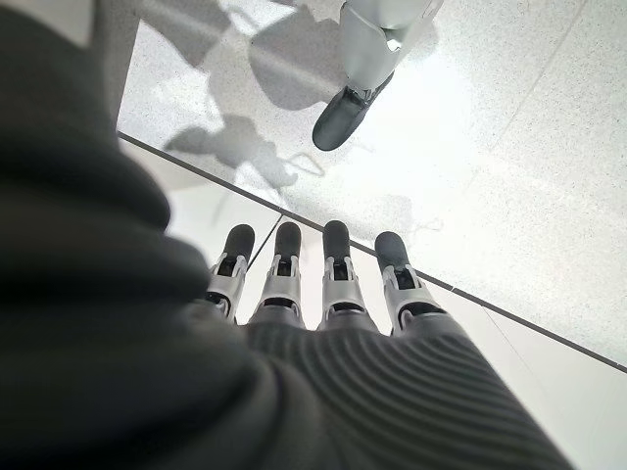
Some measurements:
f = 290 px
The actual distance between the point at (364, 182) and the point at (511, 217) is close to 11.1 in.
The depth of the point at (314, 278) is 15.0 in.
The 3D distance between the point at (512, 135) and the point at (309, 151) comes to 13.9 in.
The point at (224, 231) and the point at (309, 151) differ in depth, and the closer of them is the point at (224, 231).
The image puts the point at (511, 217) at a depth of 21.7 in.
